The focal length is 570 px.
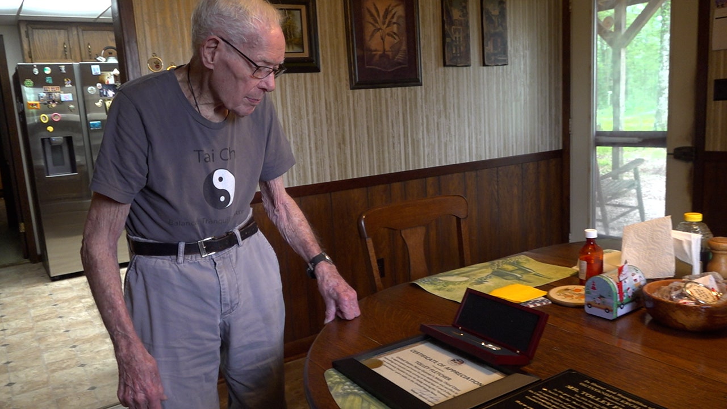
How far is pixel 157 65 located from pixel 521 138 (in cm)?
234

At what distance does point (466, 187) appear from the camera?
3510 millimetres

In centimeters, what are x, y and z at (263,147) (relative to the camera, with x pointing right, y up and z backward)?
(-27, 15, -152)

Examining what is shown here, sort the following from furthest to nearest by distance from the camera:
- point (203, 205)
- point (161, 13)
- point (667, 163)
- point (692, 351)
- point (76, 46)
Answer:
1. point (76, 46)
2. point (667, 163)
3. point (161, 13)
4. point (203, 205)
5. point (692, 351)

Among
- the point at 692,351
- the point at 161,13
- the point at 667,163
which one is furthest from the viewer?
the point at 667,163

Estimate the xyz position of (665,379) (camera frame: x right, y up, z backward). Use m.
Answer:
(0.53, -0.31, -1.00)

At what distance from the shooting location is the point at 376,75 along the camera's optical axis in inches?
120

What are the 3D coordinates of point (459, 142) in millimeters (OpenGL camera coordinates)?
(581, 372, -3453)

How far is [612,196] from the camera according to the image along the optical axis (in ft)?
12.4

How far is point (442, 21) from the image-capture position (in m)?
3.27

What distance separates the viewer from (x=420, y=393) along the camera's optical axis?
37.9 inches

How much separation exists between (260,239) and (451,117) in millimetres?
2124

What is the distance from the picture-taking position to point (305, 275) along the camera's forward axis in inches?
117

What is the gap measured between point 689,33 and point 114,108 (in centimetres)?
313

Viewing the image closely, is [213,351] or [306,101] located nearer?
[213,351]

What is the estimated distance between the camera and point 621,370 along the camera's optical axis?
104 centimetres

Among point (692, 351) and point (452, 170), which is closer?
point (692, 351)

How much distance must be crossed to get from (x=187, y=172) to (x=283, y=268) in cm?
161

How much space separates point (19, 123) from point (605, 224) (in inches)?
196

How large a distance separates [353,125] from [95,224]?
6.27ft

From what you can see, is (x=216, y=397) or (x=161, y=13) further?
(x=161, y=13)

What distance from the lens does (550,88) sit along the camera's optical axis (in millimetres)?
3867

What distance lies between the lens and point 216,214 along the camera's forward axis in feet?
4.46
